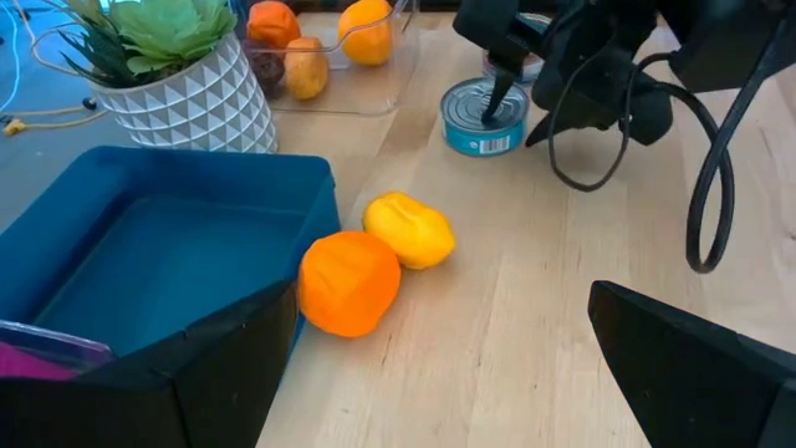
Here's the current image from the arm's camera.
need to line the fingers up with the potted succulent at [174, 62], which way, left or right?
I'm going with left.
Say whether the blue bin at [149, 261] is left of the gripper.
yes
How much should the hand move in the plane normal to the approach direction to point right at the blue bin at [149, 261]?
In the gripper's own frame, pointing the fingers straight at the blue bin at [149, 261] calls for a shift of 241 millimetres left and 98 millimetres down.
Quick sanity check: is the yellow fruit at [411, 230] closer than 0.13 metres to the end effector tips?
no
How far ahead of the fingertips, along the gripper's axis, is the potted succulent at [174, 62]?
Estimated 284 millimetres.
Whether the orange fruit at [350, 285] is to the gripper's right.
no
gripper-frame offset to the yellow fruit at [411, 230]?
It's 4 millimetres left, 54 millimetres down and 197 millimetres forward in the gripper's frame.
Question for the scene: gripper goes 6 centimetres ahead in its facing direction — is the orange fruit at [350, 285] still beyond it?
yes
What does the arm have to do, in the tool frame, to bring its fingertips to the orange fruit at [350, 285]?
The TCP reaches the orange fruit at [350, 285] after a tool-frame translation of 46 millimetres left, 75 millimetres down and 148 millimetres forward.
